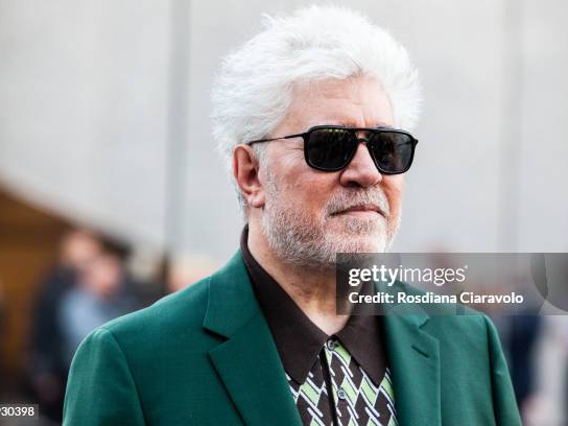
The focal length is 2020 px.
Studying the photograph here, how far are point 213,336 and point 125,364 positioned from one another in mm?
276

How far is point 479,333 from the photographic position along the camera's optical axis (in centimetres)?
476

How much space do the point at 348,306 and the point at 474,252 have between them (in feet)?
37.9

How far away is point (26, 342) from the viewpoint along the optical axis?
16.1m

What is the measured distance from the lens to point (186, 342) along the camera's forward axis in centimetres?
434

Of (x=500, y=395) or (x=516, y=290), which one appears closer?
(x=500, y=395)

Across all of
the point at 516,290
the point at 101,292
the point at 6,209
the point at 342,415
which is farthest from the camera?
the point at 6,209

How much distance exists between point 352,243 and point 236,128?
574 mm

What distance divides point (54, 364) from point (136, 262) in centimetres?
264

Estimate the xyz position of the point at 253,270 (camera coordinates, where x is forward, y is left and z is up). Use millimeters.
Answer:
(4664, 71, -134)

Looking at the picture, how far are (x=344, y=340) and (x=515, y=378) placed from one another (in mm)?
8153

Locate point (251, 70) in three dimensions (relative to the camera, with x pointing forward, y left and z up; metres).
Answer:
(4.64, 0.08, 0.33)

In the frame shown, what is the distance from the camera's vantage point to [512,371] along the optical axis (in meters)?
12.6

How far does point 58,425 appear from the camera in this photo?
40.1ft

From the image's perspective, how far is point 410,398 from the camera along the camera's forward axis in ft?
14.2

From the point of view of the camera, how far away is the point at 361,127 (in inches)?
174

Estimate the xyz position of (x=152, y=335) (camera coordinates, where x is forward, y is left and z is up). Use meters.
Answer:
(4.34, 0.28, -0.26)

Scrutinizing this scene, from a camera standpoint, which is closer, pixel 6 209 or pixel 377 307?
pixel 377 307

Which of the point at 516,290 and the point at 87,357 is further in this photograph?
the point at 516,290

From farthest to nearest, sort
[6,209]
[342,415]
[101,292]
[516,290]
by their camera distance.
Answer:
[6,209], [101,292], [516,290], [342,415]

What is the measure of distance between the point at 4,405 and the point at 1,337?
7511 millimetres

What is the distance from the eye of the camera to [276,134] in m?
4.59

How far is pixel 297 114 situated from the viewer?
4.52 metres
